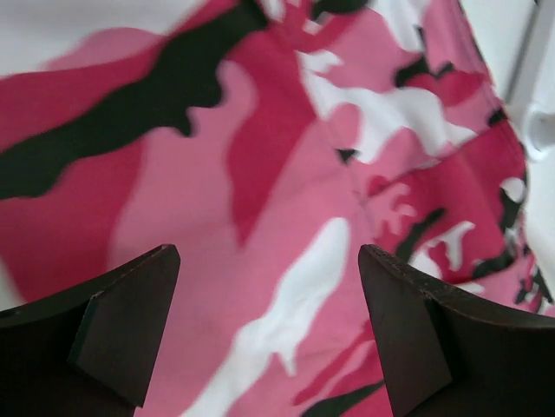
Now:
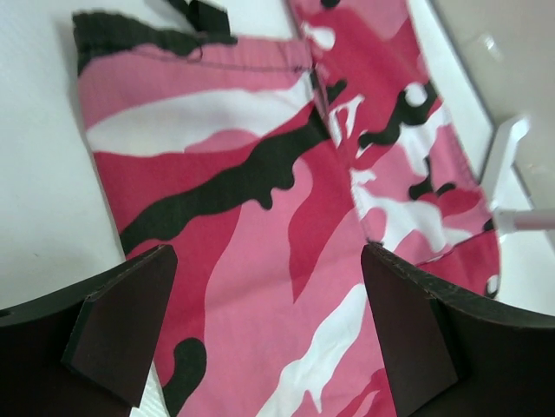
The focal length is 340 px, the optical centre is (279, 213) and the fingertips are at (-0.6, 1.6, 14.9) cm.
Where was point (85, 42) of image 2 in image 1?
out of view
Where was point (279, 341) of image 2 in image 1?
[227, 300]
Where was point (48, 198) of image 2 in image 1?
out of view
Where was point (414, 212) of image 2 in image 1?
[401, 104]
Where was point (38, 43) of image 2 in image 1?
out of view
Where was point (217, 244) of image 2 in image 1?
[115, 192]
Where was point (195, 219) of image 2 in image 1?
[78, 163]
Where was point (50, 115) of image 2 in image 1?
out of view
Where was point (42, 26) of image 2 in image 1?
out of view
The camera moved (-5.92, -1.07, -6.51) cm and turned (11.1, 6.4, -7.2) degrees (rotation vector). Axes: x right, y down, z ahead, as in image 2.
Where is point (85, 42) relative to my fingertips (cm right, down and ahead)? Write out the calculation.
In image 1: out of view, so can't triangulate
Depth by eye ≈ 19.0 cm
Right of the camera ≈ -11.0 cm
Down from the camera ≈ -9.7 cm
Offset = (right, down, depth) - fingertips = (-11.0, -9.7, 19.0) - (-0.6, 1.6, 14.9) = (-10.4, -11.3, 4.1) cm
Would the fingertips close on that exact spot? no
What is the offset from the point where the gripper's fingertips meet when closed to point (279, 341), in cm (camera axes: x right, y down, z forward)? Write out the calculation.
In image 1: (227, 300)
Lens distortion: small
Without the rotation = (227, 300) rotated by (-11.1, -6.4, 7.2) degrees = (166, 367)
Disparity in x = 166 - 279 = -113 px
Pixels from centre = 166 - 279 = -113 px
Depth = (focal length · move right - pixels from centre · move ahead) / disparity = (340 · (-5.92) - (-113) · (-6.51)) / (-113) = (-2012.8 - 735.63) / (-113) = -2748.43 / (-113) = 24.3 cm
Right of the camera = (x - centre x) · depth / focal length = (279 - 279) · 24.3 / 340 = 0.0 cm
Down from the camera = (y - centre y) · depth / focal length = (341 - 213) · 24.3 / 340 = 9.1 cm
Offset = (right, down, depth) - fingertips = (0.0, 9.1, 24.3) - (-0.6, 1.6, 14.9) = (0.6, 7.5, 9.4) cm
Would the fingertips close on that exact spot? no
